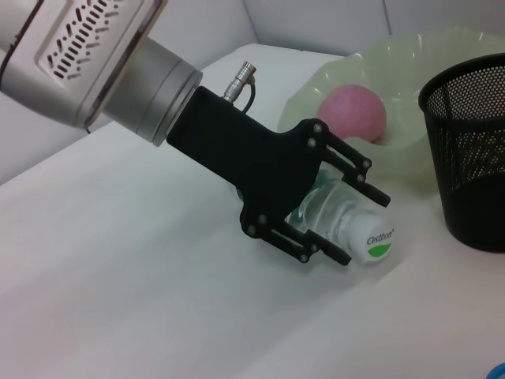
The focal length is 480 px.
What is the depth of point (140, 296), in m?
0.417
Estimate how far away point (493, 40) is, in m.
0.454
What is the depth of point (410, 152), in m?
0.363
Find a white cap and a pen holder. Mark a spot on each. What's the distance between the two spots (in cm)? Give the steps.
White cap: at (371, 233), depth ≈ 31.7 cm
Pen holder: at (461, 102), depth ≈ 32.1 cm
Difference across the image ≈ 10.6 cm
Depth difference = 32.1 - 31.7 = 0.4 cm
Straight-line distance = √(difference across the image² + depth difference²) = √(10.6² + 0.4²) = 10.6 cm
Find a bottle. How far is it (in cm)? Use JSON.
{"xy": [330, 211], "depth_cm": 34.0}
